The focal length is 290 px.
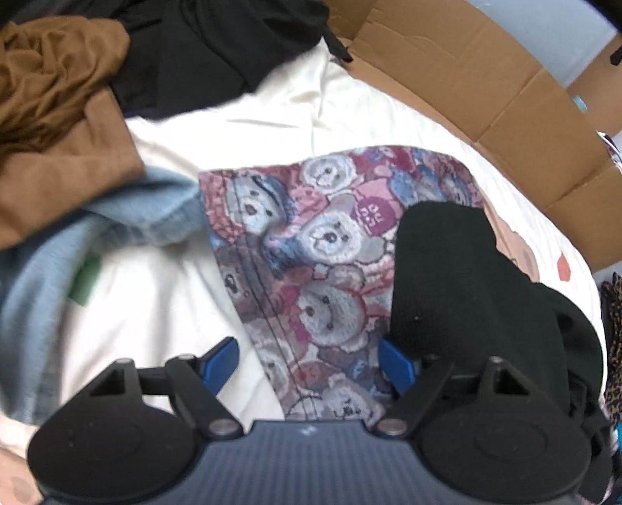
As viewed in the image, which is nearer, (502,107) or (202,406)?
(202,406)

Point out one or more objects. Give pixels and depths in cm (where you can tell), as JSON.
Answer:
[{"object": "cardboard wall", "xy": [486, 89], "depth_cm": 36.3}, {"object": "rust-brown cloth", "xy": [58, 116]}]

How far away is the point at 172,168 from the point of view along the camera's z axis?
187 mm

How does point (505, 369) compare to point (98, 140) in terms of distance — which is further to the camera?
point (98, 140)

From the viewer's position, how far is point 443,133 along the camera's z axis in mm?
369

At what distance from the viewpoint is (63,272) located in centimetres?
11.6

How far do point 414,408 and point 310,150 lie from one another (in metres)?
0.226

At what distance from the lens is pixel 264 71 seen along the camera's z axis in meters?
0.216

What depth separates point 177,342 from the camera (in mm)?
157

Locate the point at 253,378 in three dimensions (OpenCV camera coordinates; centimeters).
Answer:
(-3.4, 6.4, 16.2)

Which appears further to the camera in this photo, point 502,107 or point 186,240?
point 502,107

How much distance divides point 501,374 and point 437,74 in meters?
0.532

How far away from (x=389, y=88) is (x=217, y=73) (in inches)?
13.65

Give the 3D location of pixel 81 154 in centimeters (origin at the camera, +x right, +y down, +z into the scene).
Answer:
(-16.8, -8.6, 14.9)

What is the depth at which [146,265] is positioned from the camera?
0.163 meters

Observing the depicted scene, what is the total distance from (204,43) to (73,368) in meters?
0.281

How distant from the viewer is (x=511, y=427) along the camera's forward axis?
0.157 feet

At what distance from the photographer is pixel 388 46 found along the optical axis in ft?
1.302
